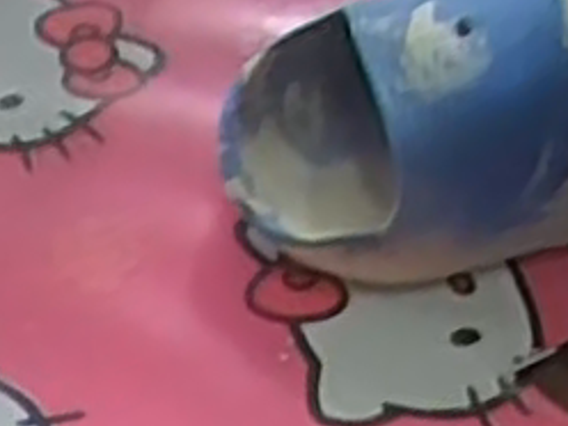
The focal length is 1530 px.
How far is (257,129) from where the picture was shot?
1.426ft

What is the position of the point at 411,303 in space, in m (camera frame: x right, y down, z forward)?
(0.034, 0.024, 0.415)

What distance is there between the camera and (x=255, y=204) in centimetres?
41.1

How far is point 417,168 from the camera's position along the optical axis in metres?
0.400

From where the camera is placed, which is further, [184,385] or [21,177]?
[21,177]

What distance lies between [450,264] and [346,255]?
28 mm

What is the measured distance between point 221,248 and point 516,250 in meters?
0.081

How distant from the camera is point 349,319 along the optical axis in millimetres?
407

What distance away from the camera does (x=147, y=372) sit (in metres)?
0.392

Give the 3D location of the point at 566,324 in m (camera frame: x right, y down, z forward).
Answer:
(0.076, 0.030, 0.416)

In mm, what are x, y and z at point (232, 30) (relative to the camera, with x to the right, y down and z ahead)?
(-16, -57, 484)

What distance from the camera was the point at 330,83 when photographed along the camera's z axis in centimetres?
44.2

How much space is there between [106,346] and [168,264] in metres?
0.033

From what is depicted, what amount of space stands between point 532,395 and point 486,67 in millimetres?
86

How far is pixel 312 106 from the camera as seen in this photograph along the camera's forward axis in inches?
17.37

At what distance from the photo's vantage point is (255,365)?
15.66 inches

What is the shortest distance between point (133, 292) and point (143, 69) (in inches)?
3.28

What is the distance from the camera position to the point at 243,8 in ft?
1.613

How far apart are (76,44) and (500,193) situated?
0.471 ft
